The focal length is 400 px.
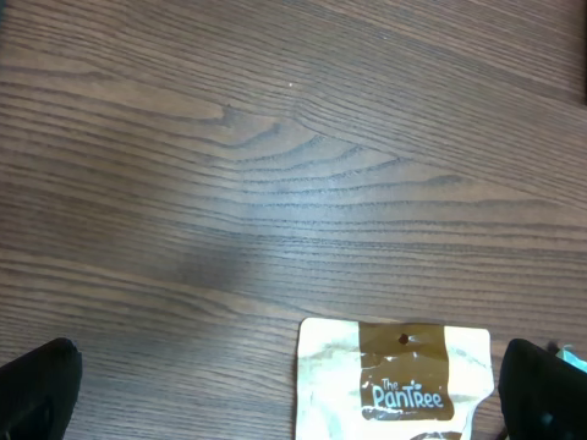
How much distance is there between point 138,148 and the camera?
0.255 m

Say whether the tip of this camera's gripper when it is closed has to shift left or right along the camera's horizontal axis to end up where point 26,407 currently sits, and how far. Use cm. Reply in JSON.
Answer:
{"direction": "left", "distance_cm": 4.9}

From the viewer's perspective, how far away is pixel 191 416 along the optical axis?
0.265m

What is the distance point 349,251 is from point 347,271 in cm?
1.5

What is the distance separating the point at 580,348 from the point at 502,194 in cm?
15.2

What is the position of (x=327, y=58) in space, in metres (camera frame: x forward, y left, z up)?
(0.284, -0.024, 0.116)

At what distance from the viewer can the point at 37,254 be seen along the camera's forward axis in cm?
24.2

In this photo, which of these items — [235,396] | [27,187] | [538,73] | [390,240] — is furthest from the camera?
[538,73]

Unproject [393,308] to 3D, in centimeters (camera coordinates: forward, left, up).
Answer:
(29.8, -7.4, -6.6)

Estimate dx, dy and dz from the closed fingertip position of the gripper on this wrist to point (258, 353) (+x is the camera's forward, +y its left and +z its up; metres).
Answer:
(0.180, 0.021, -0.059)

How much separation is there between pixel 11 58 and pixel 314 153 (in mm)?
201

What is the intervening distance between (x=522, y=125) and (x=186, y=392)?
326 mm

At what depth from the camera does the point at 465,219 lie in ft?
1.021

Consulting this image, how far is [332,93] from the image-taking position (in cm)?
28.5

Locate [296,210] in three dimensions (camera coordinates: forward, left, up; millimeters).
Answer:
(280, -2, 6)

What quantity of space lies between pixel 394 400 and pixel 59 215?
25.3 cm

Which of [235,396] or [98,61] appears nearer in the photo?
[98,61]

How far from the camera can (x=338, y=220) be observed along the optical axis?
0.287 m

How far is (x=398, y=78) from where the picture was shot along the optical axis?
29.7 cm

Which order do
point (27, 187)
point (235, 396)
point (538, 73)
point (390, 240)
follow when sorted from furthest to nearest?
1. point (538, 73)
2. point (390, 240)
3. point (235, 396)
4. point (27, 187)

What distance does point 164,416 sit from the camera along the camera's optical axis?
0.856 feet

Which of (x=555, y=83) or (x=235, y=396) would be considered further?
(x=555, y=83)

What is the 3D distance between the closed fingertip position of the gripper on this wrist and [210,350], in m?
0.188

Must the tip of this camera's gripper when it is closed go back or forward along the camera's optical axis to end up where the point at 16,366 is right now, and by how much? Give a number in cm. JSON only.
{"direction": "back", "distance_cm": 2.0}

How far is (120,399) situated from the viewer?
0.254 meters

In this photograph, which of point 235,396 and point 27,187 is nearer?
point 27,187

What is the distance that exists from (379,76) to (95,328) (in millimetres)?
262
